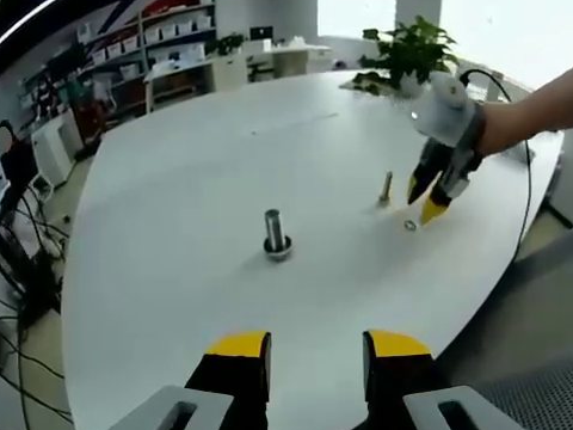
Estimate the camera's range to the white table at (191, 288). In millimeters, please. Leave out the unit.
294
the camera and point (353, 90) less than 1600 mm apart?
Yes.
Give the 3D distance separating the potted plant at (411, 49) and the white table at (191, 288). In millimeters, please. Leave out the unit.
1018
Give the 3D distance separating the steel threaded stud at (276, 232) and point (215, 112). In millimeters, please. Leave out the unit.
663
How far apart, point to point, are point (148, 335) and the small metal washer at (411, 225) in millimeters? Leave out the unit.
388
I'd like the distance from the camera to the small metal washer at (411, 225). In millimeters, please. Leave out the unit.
344
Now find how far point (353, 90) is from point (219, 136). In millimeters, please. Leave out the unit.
618
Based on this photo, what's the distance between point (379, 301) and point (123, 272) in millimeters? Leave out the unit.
356
